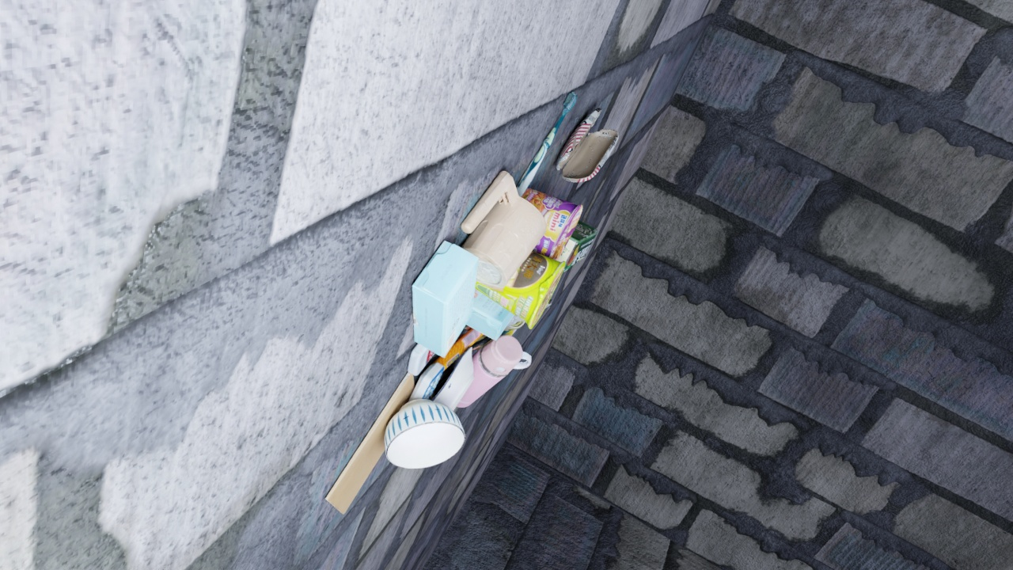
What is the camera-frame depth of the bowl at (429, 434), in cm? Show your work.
Edge pixels: (384, 434), (465, 434)
Physical size parallel to the image plane ≈ 11.8 cm
Apparent size = 465 − 384 = 81 px
Focal length ≈ 730 px
Depth = focal length × physical size ÷ apparent size = 730 × 11.8 ÷ 81 = 106.3 cm
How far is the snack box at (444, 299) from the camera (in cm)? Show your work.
Edge pixels: (471, 253), (415, 342)
Physical size parallel to the image plane ≈ 13.3 cm
Apparent size = √((471 − 415)² + (342 − 253)²) = 105 px
Depth = focal length × physical size ÷ apparent size = 730 × 13.3 ÷ 105 = 92.5 cm
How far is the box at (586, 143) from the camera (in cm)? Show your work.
Edge pixels: (600, 109), (557, 169)
Physical size parallel to the image plane ≈ 13.1 cm
Apparent size = √((600 − 557)² + (169 − 109)²) = 74 px
Depth = focal length × physical size ÷ apparent size = 730 × 13.1 ÷ 74 = 129.2 cm
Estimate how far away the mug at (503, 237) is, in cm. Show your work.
Edge pixels: (534, 205), (476, 281)
Physical size parallel to the image plane ≈ 12.6 cm
Apparent size = √((534 − 476)² + (281 − 205)²) = 96 px
Depth = focal length × physical size ÷ apparent size = 730 × 12.6 ÷ 96 = 95.8 cm
